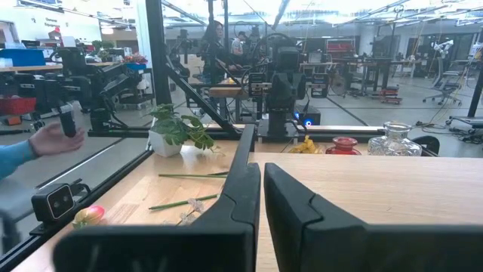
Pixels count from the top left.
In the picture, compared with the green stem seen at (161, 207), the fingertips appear higher.
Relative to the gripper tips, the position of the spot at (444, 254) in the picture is lower.
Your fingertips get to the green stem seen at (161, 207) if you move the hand 149 mm to the left, 215 mm down and 259 mm forward.
